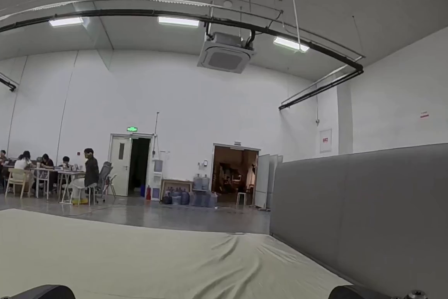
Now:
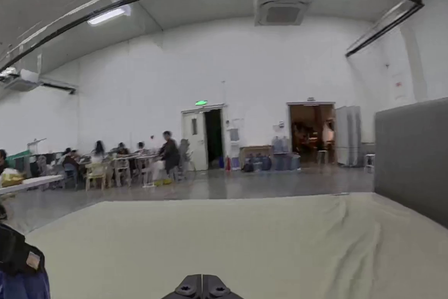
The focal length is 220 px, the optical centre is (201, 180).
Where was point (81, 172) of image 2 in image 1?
[3, 175]
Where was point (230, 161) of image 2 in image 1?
[150, 190]
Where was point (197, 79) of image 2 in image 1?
[133, 105]
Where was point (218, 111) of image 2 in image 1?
[147, 140]
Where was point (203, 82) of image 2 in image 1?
[138, 109]
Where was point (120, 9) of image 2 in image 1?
[81, 19]
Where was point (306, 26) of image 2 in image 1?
[246, 75]
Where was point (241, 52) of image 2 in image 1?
[181, 88]
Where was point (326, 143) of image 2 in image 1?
[248, 186]
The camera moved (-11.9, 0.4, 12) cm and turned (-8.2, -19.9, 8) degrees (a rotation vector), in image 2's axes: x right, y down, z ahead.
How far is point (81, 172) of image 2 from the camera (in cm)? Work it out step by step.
In image 1: (3, 175)
Lens distortion: too large to triangulate
Depth by eye ≈ 557.9 cm
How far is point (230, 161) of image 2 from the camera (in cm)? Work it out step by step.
In image 1: (150, 190)
Lens distortion: small
Corrected for the turn = (150, 190) rotated by (8.2, 19.9, -8) degrees = (227, 160)
Shift in x = 227 - 230 = -3 px, too small to triangulate
Depth by eye ≈ 690.4 cm
